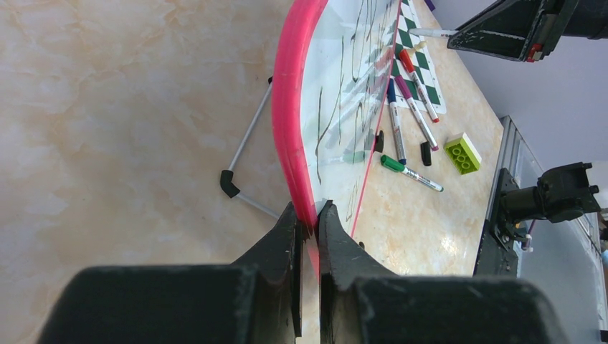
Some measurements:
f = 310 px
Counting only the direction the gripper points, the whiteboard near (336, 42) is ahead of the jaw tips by 2.2 cm.
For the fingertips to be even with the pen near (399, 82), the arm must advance 36.2 cm.
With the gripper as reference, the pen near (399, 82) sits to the right.
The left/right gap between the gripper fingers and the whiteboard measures 0.9 cm right.
